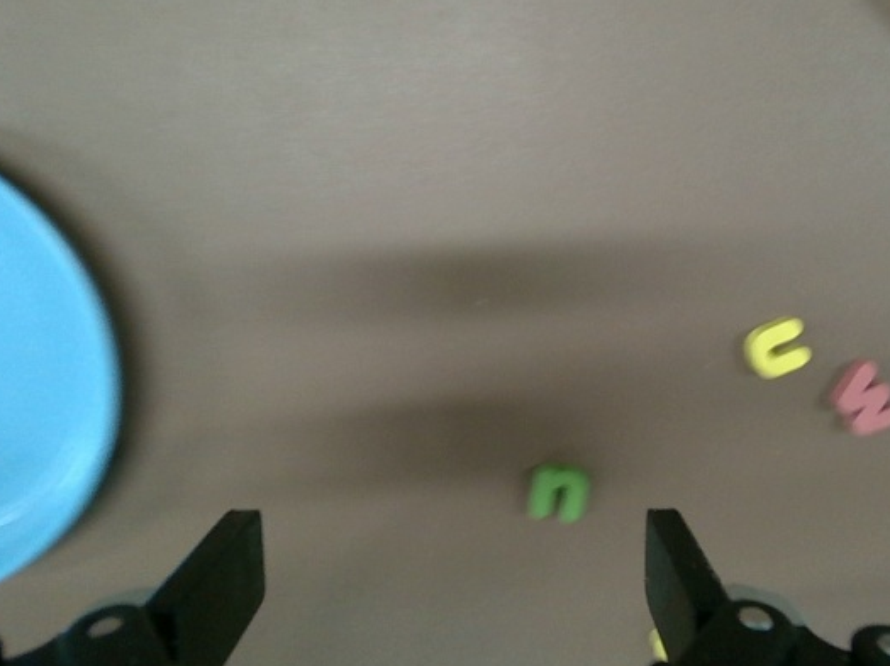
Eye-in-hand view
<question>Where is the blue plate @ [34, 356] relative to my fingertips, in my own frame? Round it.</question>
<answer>left: 7 in / up: 1 in / forward: 4 in</answer>
